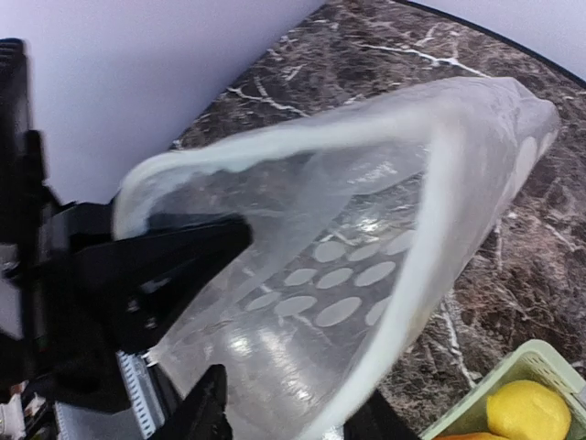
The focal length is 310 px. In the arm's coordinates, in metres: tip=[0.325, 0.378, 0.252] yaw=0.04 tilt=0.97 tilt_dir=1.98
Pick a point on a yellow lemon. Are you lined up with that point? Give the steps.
Yellow lemon: at (524, 412)
Going straight down, the gripper lands at: (397, 359)
Gap right in the image ≈ 0.114 m
Gap up in the image ≈ -0.060 m
Image right, in the arm's axes = (cos(yaw), sin(yaw)) = (cos(0.04), sin(0.04)) = (0.999, 0.040)
Image up, in the arm's axes = (-sin(yaw), cos(yaw)) = (-0.040, 0.999)
Move = gap right × image right + gap up × image up = 0.114 × (0.999, 0.040) + (-0.060) × (-0.040, 0.999) = (0.116, -0.055) m
Goal = tip + move = (0.325, 0.378) + (0.116, -0.055) = (0.441, 0.323) m
Distance to move = √(0.116² + (-0.055)²) = 0.128 m
Lined up (within 0.02 m)? 0.128 ≥ 0.02, so no
